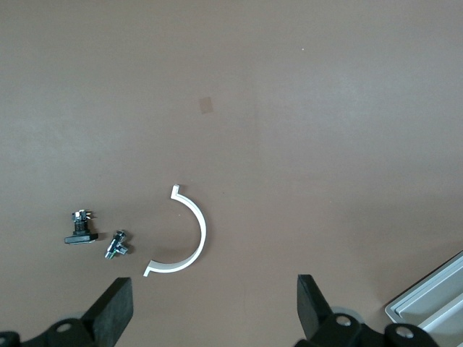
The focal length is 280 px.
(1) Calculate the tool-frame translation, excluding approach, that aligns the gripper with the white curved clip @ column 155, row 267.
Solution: Shift 14.9 centimeters to the left and 15.5 centimeters down.
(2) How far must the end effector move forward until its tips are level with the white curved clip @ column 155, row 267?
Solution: It's 38.7 centimeters.
